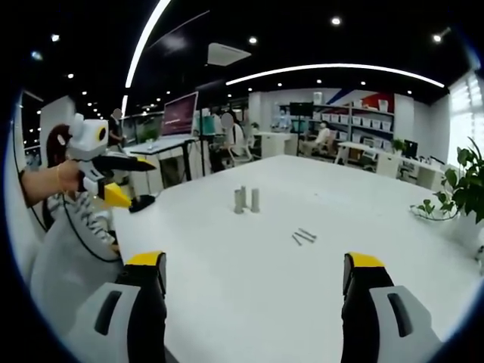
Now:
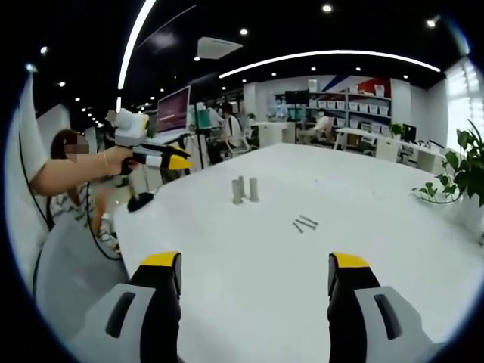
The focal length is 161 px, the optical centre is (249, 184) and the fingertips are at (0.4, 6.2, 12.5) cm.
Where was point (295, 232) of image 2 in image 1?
[294, 245]
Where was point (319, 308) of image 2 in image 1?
[318, 316]
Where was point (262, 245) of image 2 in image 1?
[262, 255]
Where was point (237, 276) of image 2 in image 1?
[234, 284]
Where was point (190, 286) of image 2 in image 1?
[186, 291]
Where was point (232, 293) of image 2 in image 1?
[229, 300]
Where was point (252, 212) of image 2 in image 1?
[253, 222]
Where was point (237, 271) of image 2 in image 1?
[235, 279]
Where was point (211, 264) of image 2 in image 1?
[209, 271]
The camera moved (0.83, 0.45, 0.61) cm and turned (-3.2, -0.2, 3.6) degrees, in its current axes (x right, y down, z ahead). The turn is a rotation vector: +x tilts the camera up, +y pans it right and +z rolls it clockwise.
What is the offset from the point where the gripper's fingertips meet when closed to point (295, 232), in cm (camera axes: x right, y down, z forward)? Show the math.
Match in image 1: (294, 245)
Lens distortion: small
With the camera's turn undone = (294, 245) rotated by (3.2, 0.2, -3.6) degrees = (297, 232)
Disparity in x = 297 − 295 = 2 px, too small to triangulate
Depth ≈ 30.9 cm
Right of the camera ≈ 9.3 cm
Down from the camera ≈ 9.8 cm
Offset = (right, down, depth) − fingertips = (9.3, 9.8, 30.9) − (0.4, 6.2, 12.5) = (8.9, 3.6, 18.4) cm
Between the fingers? no
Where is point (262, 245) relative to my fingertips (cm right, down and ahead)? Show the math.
Match in image 1: (262, 255)
Lens distortion: small
With the camera's turn undone = (262, 255) rotated by (3.2, 0.2, -3.6) degrees = (266, 244)
Disparity in x = 266 − 262 = 4 px, too small to triangulate
Depth ≈ 28.5 cm
Right of the camera ≈ 2.4 cm
Down from the camera ≈ 11.3 cm
Offset = (right, down, depth) − fingertips = (2.4, 11.3, 28.5) − (0.4, 6.2, 12.5) = (2.0, 5.1, 16.0) cm
Between the fingers? no
